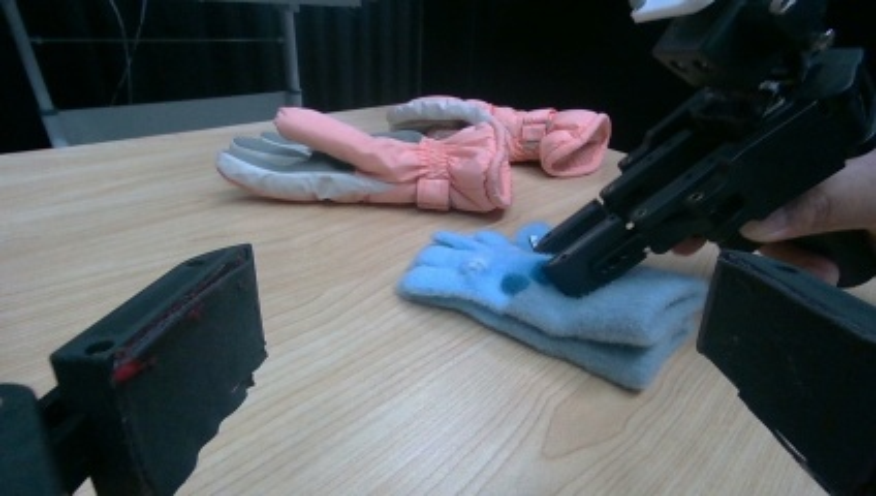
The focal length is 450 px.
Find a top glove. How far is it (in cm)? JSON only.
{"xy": [558, 139], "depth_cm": 38.0}
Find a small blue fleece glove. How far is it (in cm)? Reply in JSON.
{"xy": [616, 329], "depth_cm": 17.6}
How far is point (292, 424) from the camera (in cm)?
15.7
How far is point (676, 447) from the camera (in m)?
0.157
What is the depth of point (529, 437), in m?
0.158
